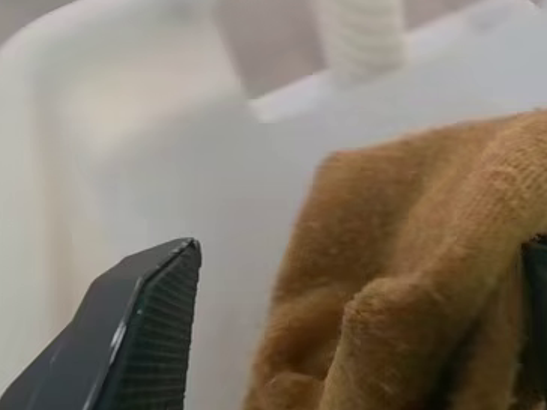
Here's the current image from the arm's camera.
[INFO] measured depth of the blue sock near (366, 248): blue sock not visible
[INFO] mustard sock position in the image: (463, 316)
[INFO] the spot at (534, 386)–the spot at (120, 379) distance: 5.8 cm
